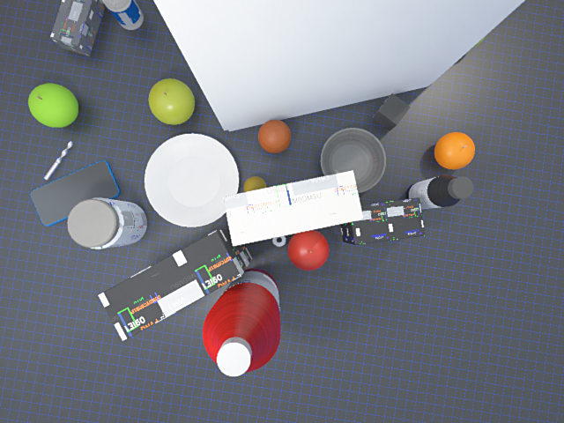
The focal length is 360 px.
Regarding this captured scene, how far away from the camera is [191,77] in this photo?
64.4cm

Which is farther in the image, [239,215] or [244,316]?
[239,215]

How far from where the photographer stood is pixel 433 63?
0.539m

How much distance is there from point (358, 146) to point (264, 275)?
282mm

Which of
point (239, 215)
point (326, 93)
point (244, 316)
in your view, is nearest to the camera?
point (244, 316)

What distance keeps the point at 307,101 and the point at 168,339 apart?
1.552ft

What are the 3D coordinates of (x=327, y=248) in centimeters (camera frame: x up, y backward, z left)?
(-6.1, -59.0, -7.5)

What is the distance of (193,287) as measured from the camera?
421 mm

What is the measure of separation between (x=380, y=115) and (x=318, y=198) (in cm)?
27.9

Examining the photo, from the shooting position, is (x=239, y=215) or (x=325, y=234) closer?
(x=239, y=215)

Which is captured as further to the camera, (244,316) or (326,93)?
(326,93)

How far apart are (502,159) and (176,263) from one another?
597mm

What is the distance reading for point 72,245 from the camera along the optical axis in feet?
2.063

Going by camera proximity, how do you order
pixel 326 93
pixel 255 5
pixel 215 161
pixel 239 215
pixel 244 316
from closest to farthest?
1. pixel 255 5
2. pixel 244 316
3. pixel 239 215
4. pixel 326 93
5. pixel 215 161

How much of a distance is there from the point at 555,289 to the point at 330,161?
0.469 meters

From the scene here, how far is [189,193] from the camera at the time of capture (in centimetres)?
63.2

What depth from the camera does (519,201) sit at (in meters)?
0.648

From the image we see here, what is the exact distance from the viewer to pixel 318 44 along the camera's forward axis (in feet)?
1.286

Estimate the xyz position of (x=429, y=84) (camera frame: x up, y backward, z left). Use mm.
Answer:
(229, -640, -265)

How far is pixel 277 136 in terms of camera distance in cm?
58.7

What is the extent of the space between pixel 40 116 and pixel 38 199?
144 millimetres

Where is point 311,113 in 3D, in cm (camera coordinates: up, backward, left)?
(17.8, -64.6, -5.4)

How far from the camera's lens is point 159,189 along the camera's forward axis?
24.61 inches
